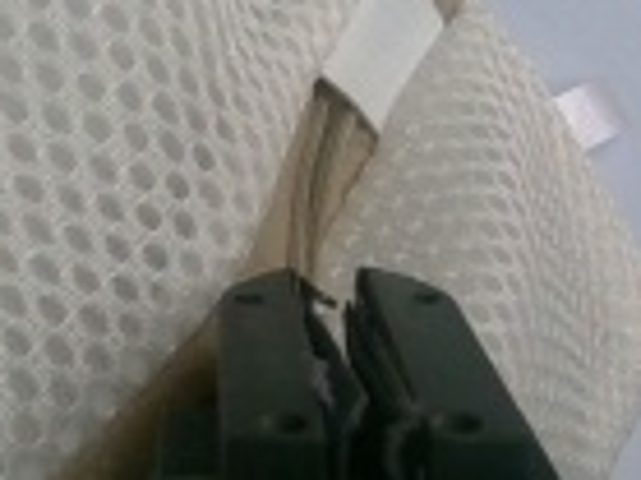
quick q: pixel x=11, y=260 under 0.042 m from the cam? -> no
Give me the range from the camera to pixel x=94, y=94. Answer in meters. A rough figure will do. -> Maybe 0.11 m.
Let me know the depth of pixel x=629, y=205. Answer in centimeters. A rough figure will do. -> Around 18 cm.
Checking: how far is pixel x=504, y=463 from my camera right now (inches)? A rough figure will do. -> That's 3 in.
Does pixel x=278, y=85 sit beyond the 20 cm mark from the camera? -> no
